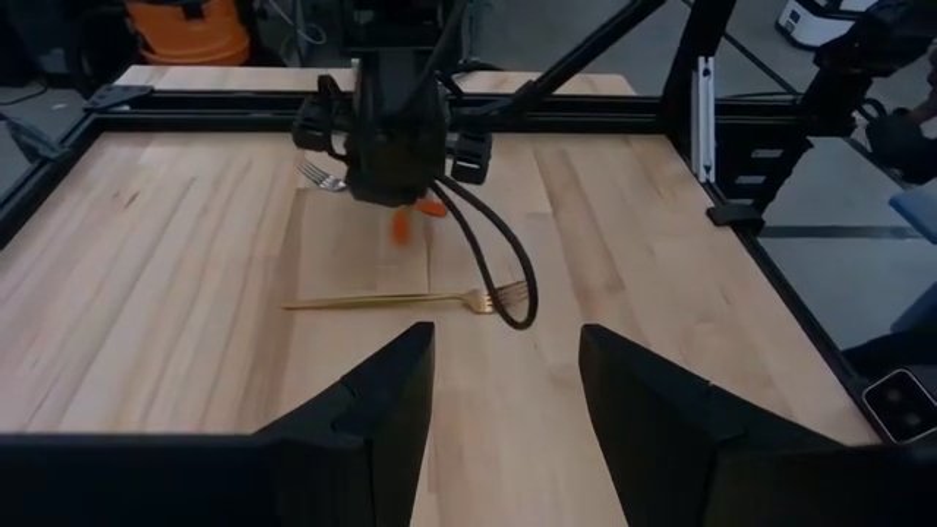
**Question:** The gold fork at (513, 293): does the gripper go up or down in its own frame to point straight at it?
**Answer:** down

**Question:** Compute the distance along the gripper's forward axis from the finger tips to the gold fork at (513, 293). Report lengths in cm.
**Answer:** 30.0 cm

